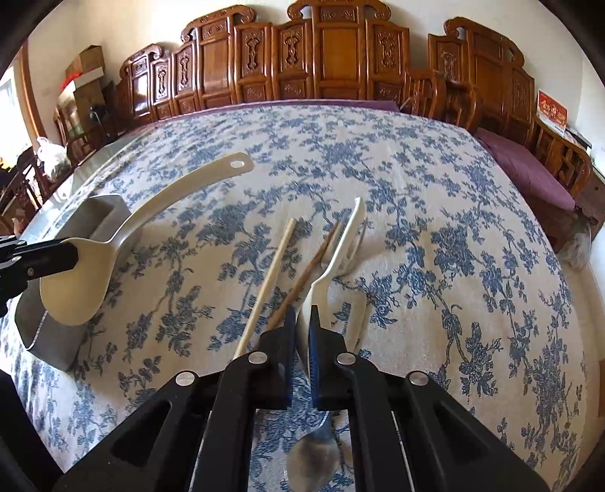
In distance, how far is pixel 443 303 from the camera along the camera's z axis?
15.6 centimetres

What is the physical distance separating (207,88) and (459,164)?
55.35 inches

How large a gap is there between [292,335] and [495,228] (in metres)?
0.27

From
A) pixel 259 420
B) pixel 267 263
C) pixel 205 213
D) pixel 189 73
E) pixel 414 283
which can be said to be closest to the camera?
pixel 259 420

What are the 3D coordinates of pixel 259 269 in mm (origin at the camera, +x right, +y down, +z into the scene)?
(-34, 12, 191)

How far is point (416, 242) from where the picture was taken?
0.20m

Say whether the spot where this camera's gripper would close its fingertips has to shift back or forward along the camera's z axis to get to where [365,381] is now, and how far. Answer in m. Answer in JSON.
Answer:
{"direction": "back", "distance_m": 0.062}

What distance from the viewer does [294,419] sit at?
11.6cm

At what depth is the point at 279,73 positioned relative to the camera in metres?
0.94

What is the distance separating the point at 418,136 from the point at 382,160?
164 mm

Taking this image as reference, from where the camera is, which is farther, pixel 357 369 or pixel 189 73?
pixel 189 73

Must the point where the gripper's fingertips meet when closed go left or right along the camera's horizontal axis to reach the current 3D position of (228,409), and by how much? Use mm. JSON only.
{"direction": "left", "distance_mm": 22}

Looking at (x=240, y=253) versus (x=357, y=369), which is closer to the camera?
(x=357, y=369)

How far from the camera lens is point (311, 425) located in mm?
113

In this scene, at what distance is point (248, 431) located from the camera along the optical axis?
51 mm

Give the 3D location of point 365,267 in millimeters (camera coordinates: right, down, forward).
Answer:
(52, 9, 185)

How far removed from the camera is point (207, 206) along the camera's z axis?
254mm

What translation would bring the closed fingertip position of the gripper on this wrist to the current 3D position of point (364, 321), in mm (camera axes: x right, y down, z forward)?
(43, 10, 26)

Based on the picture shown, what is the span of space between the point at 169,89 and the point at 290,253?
1.66 metres

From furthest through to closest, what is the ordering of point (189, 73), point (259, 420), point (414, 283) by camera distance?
point (189, 73) → point (414, 283) → point (259, 420)

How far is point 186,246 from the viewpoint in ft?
0.70

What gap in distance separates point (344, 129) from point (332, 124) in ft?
0.11

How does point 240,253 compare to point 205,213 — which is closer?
point 240,253

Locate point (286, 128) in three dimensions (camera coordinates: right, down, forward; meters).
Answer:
(-0.028, -0.242, 0.399)

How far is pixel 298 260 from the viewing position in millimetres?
194

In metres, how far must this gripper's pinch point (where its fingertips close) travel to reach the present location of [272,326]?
0.04

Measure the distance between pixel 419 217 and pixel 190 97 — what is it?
153.1 centimetres
